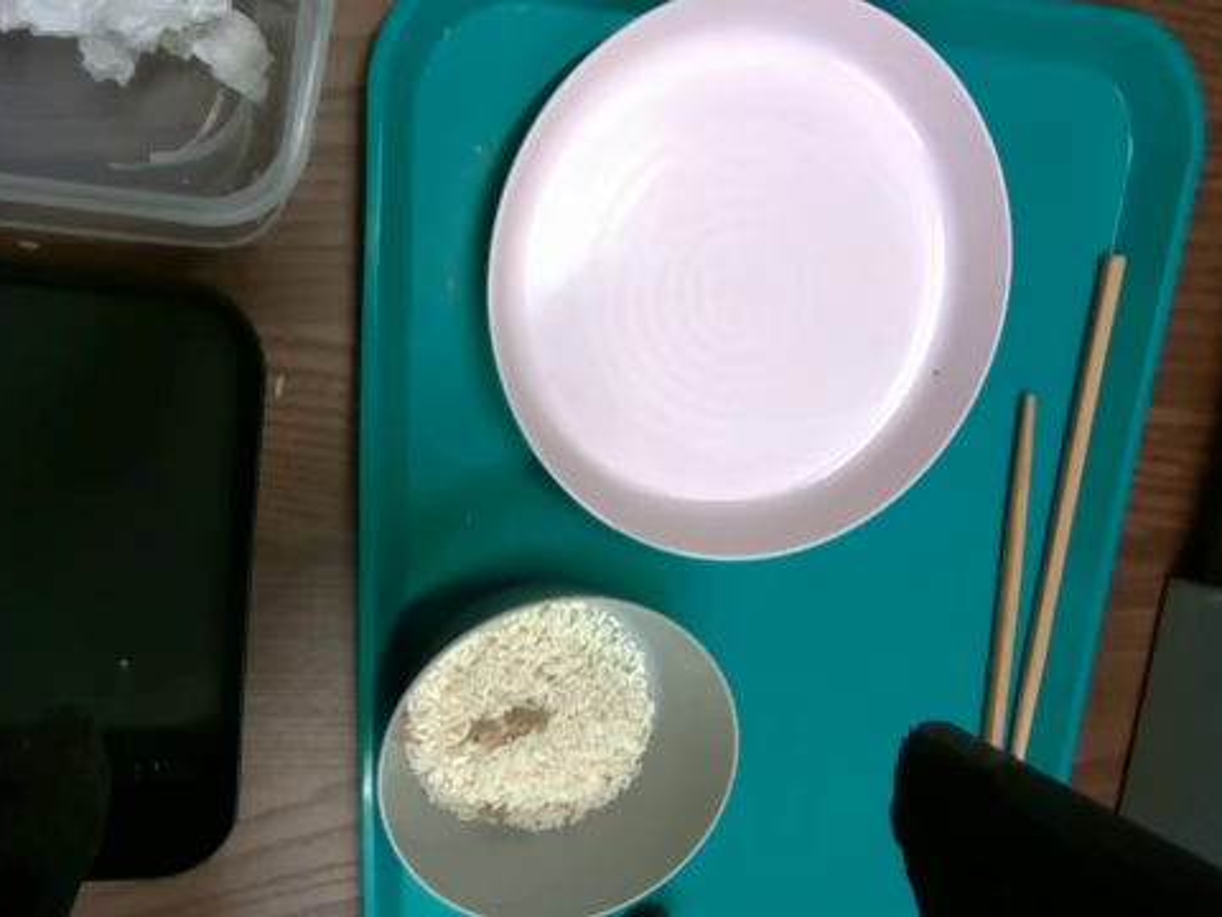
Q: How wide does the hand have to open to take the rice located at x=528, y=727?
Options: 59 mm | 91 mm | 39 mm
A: 91 mm
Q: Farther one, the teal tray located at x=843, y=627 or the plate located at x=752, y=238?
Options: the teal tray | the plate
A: the teal tray
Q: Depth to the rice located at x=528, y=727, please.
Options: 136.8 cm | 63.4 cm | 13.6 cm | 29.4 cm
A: 29.4 cm
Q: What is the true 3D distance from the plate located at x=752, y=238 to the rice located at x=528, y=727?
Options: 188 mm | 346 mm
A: 188 mm
